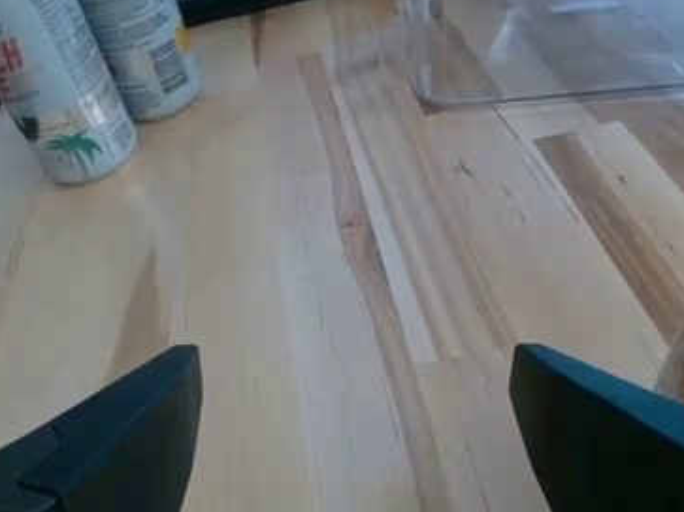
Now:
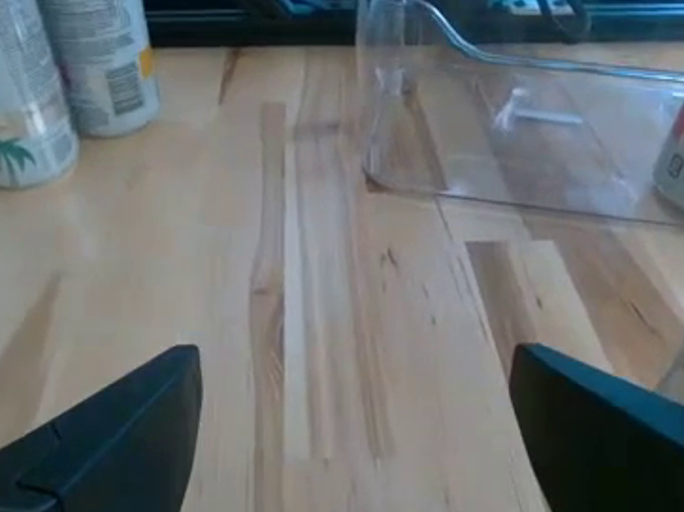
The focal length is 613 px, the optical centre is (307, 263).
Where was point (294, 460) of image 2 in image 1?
[424, 364]
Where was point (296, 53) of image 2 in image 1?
[317, 4]
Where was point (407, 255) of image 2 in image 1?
[480, 163]
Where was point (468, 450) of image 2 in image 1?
[588, 324]
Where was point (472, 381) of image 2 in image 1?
[575, 262]
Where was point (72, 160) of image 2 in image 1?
[133, 145]
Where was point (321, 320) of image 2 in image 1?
[413, 238]
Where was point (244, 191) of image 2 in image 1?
[304, 139]
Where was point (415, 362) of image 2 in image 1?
[515, 257]
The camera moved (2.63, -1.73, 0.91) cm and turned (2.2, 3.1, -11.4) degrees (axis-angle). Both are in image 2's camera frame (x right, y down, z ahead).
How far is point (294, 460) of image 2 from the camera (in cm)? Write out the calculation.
In image 1: (424, 364)
Lens distortion: small
Corrected for the turn = (424, 364) rotated by (-2.2, -3.1, 11.4) degrees = (366, 405)
Parallax in x = 366 - 294 = 72 px
Pixels from centre = 366 - 307 = 59 px
Depth = (focal length × move right - pixels from centre × move ahead) / parallax = (613 × 2.63 - 59 × 0.91) / 72 = (1612.19 - 53.69) / 72 = 1558.5 / 72 = 21.6 cm
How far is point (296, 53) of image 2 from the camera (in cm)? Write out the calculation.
In image 1: (317, 4)
Lens distortion: small
Corrected for the turn = (317, 4) rotated by (-2.2, -3.1, 11.4) degrees = (332, 35)
Parallax in x = 332 - 296 = 36 px
Pixels from centre = 332 - 307 = 25 px
Depth = (focal length × move right - pixels from centre × move ahead) / parallax = (613 × 2.63 - 25 × 0.91) / 36 = (1612.19 - 22.75) / 36 = 1589.44 / 36 = 44.2 cm
